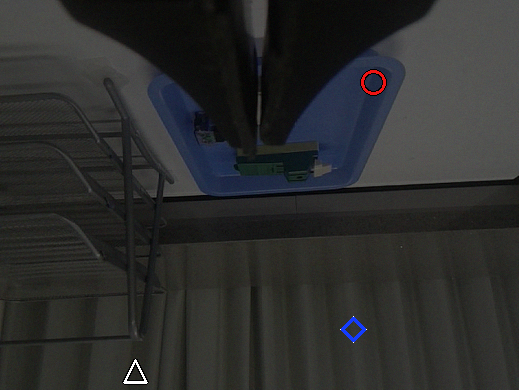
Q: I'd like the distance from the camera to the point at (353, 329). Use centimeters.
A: 128.7
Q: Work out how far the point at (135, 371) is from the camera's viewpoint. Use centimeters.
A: 130.0
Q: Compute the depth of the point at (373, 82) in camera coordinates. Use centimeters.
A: 44.6
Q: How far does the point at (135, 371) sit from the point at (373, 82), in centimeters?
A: 120.1
